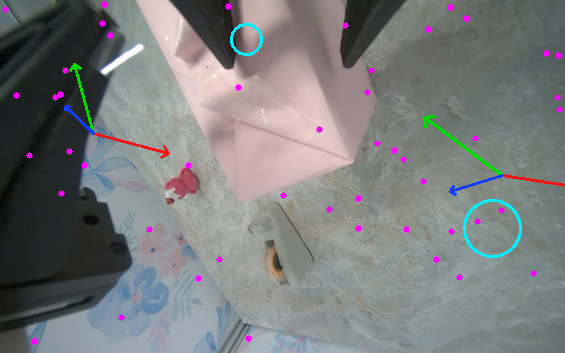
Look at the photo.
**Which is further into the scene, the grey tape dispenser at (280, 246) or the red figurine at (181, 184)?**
the red figurine

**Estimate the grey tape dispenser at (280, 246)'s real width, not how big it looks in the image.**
59 millimeters

